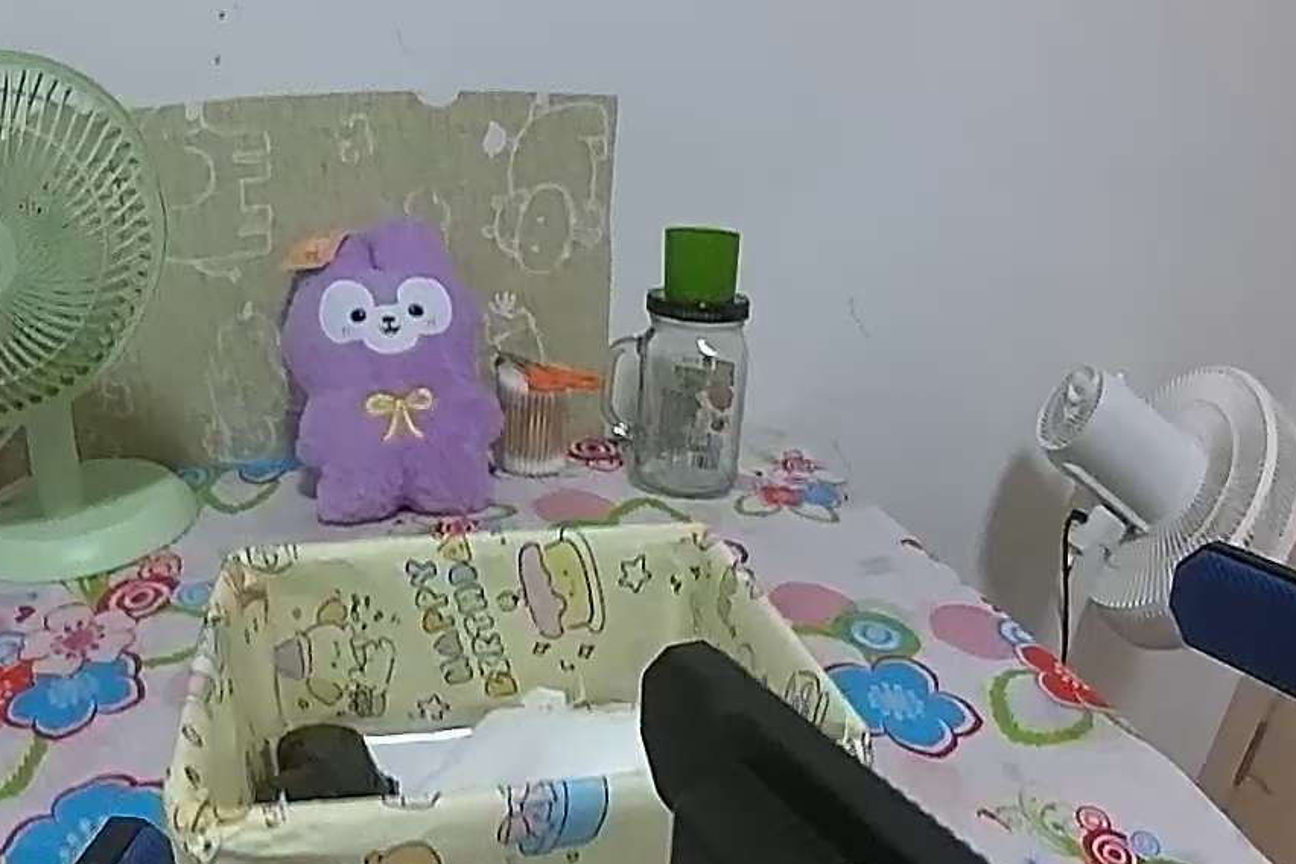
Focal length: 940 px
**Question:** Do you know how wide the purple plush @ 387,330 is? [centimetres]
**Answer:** About 12.7 centimetres

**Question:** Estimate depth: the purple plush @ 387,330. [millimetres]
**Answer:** About 602 millimetres

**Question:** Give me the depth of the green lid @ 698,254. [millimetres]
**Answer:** About 587 millimetres

